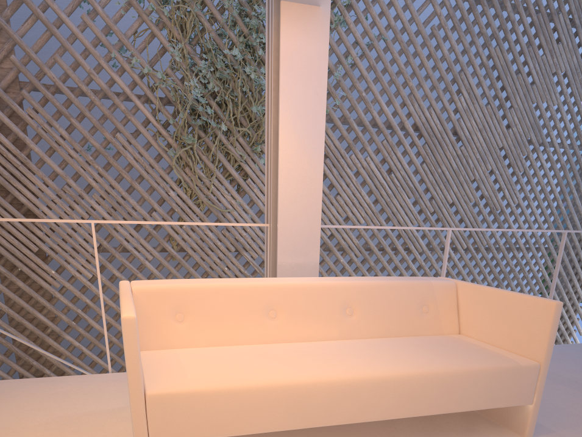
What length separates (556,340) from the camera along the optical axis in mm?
4751

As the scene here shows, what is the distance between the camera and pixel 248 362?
1082 millimetres

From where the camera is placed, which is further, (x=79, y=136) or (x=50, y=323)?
(x=79, y=136)

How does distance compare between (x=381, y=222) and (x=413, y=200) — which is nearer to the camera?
(x=381, y=222)

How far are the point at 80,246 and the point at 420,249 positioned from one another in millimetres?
2337

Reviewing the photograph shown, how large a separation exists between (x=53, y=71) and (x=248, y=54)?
1.80 m

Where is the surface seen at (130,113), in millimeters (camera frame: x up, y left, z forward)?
(512, 851, 3094)

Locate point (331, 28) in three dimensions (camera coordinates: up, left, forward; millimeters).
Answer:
(1033, -243, 3639)

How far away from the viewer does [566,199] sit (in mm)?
4511

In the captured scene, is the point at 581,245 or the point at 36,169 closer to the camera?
the point at 36,169

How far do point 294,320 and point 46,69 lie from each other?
2195 mm

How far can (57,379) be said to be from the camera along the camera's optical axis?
62.2 inches

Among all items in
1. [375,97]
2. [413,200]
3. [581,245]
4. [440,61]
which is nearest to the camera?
[375,97]

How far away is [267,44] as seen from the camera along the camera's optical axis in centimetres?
187

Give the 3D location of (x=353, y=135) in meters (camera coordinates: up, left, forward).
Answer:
(0.67, -0.55, 5.08)

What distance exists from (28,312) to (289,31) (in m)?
2.15

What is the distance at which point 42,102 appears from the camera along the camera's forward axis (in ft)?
9.75

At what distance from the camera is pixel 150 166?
125 inches

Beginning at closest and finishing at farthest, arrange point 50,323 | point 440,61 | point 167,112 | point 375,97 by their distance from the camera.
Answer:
1. point 50,323
2. point 167,112
3. point 375,97
4. point 440,61

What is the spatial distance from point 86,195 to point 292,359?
222cm

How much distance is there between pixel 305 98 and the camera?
1.77 m

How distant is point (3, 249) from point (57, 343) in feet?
1.82

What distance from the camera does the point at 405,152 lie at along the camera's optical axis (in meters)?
3.90
